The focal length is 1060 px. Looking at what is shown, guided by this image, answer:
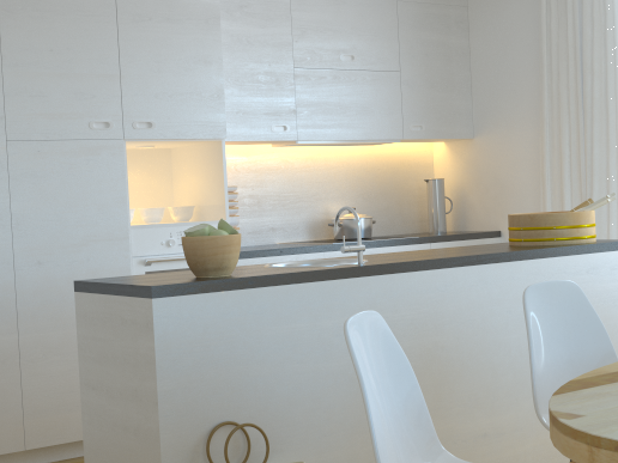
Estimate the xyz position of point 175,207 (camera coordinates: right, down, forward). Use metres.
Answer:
(-0.72, -0.13, 5.70)

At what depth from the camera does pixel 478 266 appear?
4.13 meters

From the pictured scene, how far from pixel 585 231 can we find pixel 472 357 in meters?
0.91

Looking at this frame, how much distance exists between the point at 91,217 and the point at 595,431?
3.52 metres

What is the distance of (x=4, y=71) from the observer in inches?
191

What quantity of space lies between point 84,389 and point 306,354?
81 centimetres

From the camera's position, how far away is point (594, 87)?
5994mm

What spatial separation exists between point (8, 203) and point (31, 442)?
3.68ft

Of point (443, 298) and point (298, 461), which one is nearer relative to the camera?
point (298, 461)

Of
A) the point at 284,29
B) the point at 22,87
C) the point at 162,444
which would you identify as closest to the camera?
the point at 162,444

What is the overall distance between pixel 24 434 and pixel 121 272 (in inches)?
35.6

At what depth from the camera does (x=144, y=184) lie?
19.4 ft

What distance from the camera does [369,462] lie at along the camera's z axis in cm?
380

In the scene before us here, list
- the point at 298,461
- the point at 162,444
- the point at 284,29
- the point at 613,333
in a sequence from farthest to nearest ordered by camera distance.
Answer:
the point at 284,29, the point at 613,333, the point at 298,461, the point at 162,444

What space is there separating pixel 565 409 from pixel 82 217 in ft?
10.9

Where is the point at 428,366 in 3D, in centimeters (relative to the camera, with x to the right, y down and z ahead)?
(44, 51, 397)

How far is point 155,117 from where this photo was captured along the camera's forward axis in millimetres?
5323

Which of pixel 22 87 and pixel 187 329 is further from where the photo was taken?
pixel 22 87

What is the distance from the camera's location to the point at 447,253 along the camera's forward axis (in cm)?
438

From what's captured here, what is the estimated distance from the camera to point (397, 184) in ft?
23.1

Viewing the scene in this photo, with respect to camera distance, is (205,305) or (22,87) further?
(22,87)

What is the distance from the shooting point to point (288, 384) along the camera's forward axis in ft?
11.8

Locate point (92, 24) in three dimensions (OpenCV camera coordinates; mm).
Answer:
(-1051, -1007, 5125)
